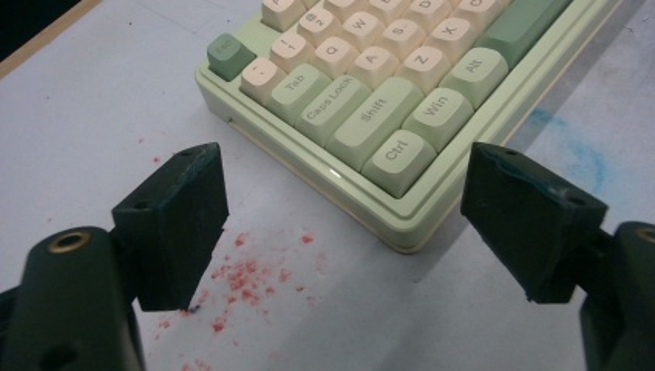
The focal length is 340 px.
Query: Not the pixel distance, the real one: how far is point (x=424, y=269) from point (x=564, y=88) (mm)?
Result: 101 millimetres
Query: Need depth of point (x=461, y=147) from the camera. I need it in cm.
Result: 12.1 centimetres
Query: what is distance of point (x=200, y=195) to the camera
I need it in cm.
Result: 8.9 centimetres
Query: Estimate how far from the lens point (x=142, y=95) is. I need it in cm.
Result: 22.9 centimetres
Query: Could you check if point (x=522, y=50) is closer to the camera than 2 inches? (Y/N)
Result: N
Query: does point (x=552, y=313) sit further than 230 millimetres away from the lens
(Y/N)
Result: N
